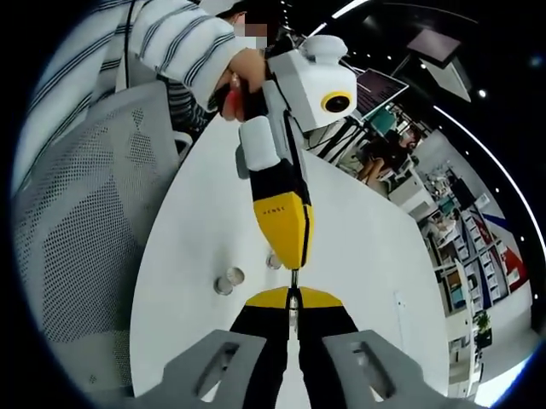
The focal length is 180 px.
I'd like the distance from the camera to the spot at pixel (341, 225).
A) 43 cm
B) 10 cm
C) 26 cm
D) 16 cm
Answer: A
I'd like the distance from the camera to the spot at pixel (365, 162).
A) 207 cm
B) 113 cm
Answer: A
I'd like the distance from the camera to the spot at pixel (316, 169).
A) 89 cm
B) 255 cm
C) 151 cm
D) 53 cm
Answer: D
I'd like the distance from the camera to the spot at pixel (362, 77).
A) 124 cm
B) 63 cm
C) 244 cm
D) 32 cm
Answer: B
